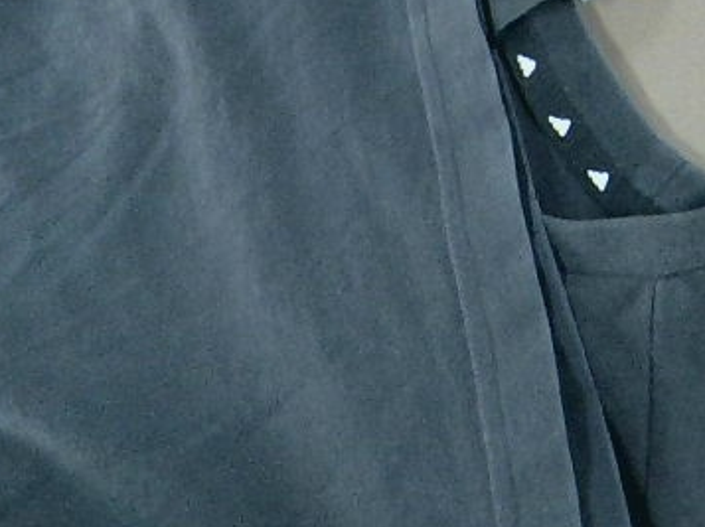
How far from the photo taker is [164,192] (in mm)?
297

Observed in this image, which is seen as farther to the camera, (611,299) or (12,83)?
(12,83)

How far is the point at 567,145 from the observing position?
0.875ft

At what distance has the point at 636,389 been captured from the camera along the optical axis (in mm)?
246

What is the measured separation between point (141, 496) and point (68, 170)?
4.49 inches

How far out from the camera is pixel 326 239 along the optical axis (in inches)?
10.92

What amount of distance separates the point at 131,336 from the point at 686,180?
171 mm

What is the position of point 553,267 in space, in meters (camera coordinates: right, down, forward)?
(0.055, 0.001, 0.256)

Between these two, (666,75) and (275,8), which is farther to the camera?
(275,8)

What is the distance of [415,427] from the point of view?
26.0 centimetres

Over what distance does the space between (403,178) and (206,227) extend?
66 mm

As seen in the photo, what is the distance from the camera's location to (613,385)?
249 mm

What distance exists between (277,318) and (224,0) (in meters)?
0.110

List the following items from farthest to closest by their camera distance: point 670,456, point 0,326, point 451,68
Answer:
point 0,326
point 451,68
point 670,456

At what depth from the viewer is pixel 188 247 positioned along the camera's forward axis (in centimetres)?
29.1

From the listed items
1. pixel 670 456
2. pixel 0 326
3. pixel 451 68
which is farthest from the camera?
pixel 0 326

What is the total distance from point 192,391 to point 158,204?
0.063 metres

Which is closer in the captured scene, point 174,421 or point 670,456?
point 670,456

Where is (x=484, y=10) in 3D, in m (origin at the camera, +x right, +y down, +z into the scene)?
(0.040, -0.076, 0.278)

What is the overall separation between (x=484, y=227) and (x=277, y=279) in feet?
0.211

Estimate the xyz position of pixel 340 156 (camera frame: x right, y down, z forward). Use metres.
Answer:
(-0.004, -0.033, 0.281)

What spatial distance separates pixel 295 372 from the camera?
10.75 inches

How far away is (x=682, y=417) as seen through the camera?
0.242 meters
